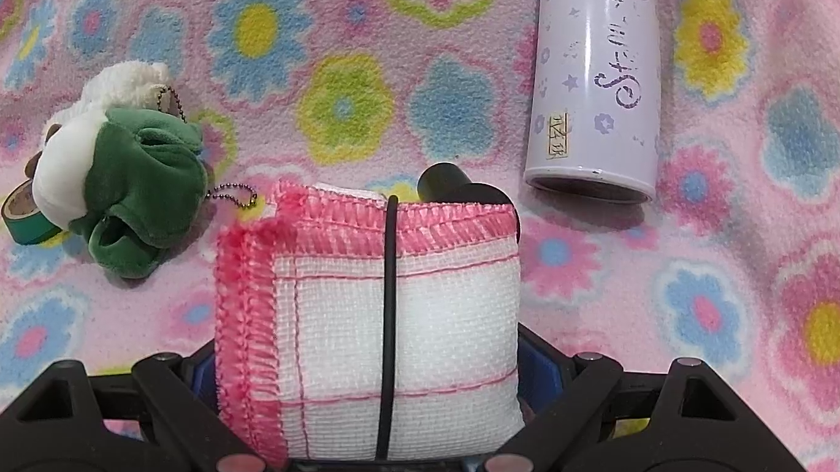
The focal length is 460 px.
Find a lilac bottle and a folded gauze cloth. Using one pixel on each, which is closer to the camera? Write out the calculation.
Lilac bottle: pixel (593, 34), depth ≈ 17.1 cm
Folded gauze cloth: pixel (366, 310), depth ≈ 9.7 cm
Comparison: 9.7 < 17.1
Closer: folded gauze cloth
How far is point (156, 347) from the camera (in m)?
0.150
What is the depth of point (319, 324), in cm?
9.5
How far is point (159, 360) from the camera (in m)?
0.087
